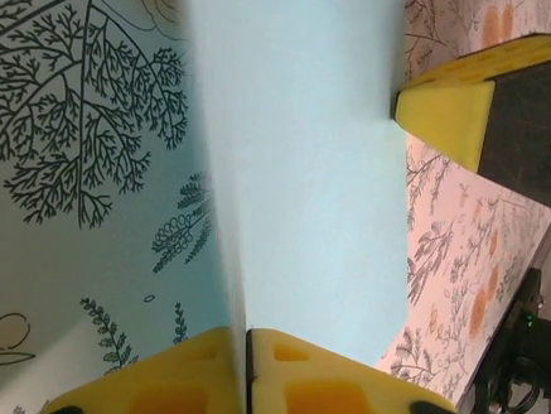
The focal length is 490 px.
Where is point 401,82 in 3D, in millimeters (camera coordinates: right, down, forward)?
(54, -54, 214)

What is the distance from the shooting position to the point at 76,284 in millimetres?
100

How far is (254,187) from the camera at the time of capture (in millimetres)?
143

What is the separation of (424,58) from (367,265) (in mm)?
100

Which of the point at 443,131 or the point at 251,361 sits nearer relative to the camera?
the point at 251,361

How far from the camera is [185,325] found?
0.425ft

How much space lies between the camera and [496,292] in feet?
1.431

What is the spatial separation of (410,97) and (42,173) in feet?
0.504

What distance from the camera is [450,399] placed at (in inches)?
14.45

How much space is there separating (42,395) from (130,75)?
69 mm

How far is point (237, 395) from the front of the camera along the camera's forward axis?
6.7cm

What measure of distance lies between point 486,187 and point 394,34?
0.191 meters

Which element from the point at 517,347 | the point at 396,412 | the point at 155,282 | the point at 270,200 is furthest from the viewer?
the point at 517,347

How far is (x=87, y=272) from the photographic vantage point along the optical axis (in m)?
0.102

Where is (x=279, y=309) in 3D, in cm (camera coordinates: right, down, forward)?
(0.1, 3.4, 16.5)

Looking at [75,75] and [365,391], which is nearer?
[365,391]

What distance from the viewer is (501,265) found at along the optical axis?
43.5cm

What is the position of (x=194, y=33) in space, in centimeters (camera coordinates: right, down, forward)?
(-1.9, -4.2, 11.4)

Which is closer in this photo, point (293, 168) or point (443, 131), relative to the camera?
point (293, 168)

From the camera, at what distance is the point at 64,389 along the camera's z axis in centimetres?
10.3

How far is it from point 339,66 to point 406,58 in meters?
0.059

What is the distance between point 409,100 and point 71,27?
14.7 cm

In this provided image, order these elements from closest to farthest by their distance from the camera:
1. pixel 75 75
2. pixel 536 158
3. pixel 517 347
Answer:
pixel 75 75 < pixel 536 158 < pixel 517 347
